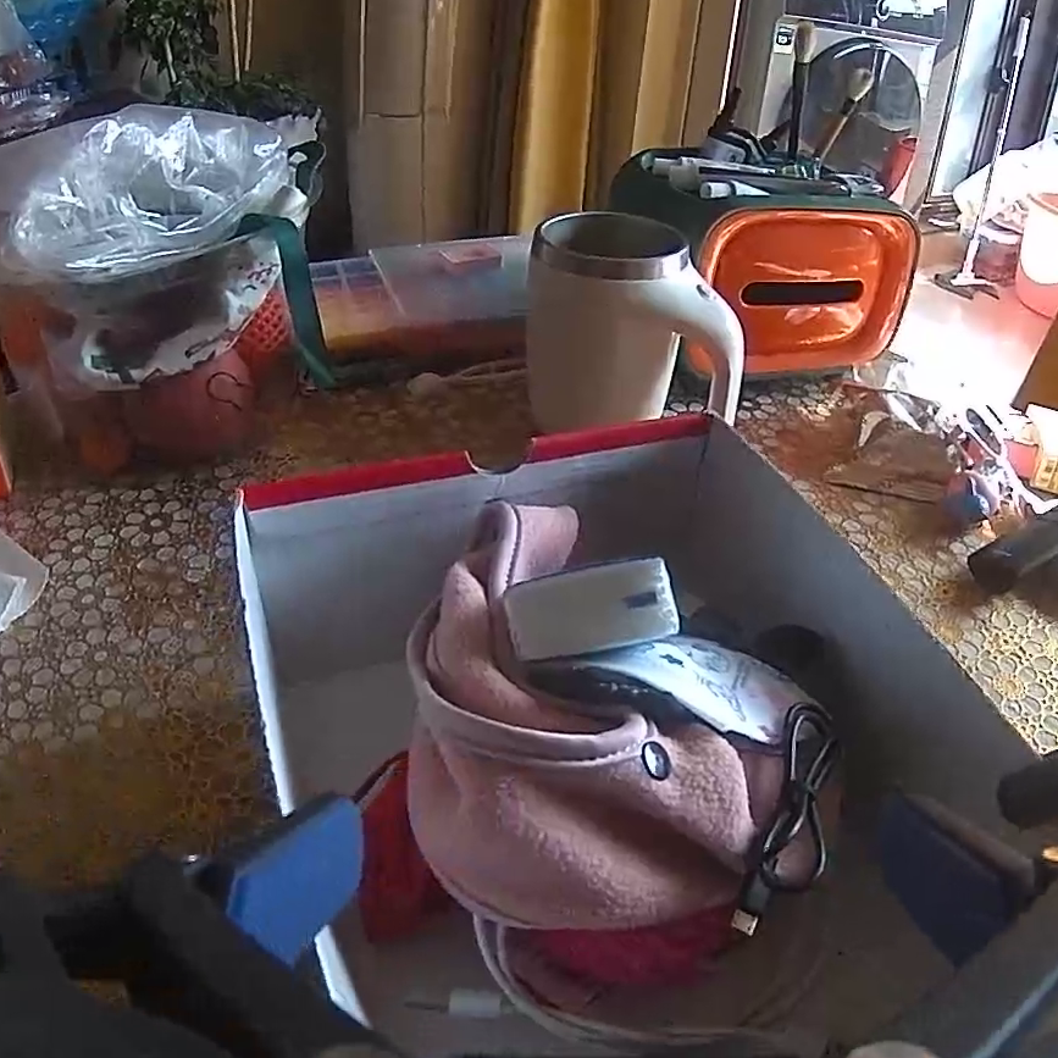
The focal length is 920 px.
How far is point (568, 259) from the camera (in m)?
0.442
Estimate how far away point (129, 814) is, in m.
0.315
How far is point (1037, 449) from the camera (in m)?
0.556
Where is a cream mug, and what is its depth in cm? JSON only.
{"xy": [618, 287], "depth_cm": 44.5}
